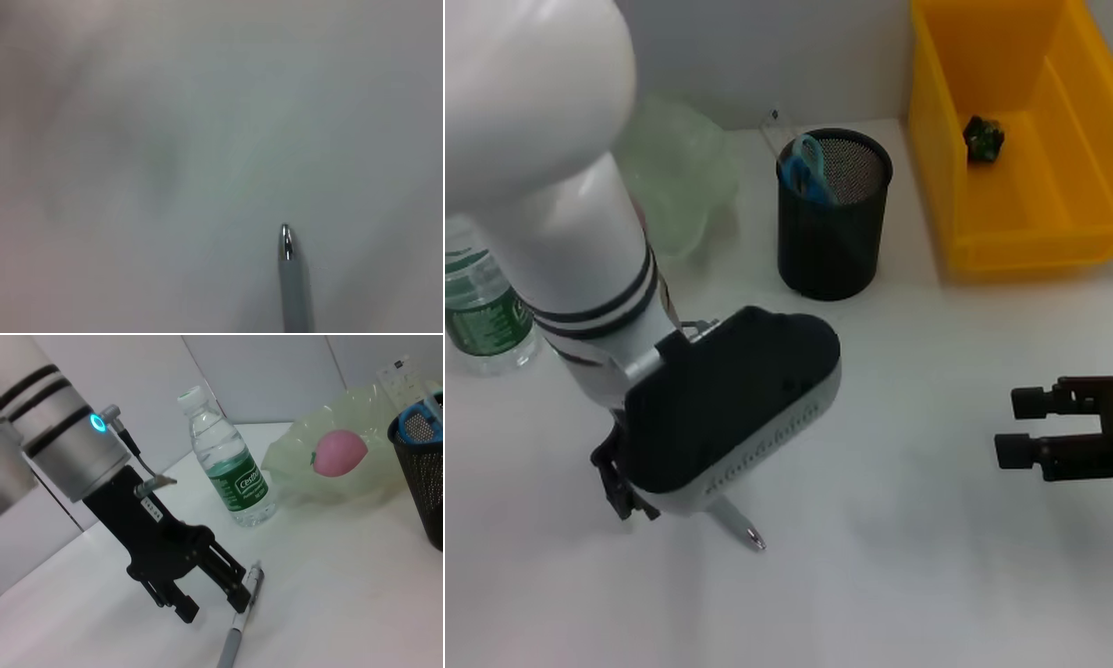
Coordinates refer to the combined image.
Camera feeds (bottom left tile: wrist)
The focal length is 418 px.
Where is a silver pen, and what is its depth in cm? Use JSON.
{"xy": [241, 618], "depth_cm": 39.2}
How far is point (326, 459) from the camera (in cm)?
47.2
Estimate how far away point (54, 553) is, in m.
0.837
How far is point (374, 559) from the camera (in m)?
0.375
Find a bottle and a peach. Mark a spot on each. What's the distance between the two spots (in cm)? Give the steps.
Bottle: pixel (232, 467), depth: about 48.7 cm
Peach: pixel (339, 451), depth: about 46.5 cm
Difference in the image plane: about 11.9 cm
Depth difference = 48.7 - 46.5 = 2.2 cm
Total distance = sqrt(difference in the image plane^2 + depth difference^2) = sqrt(11.9^2 + 2.2^2) = 12.1 cm
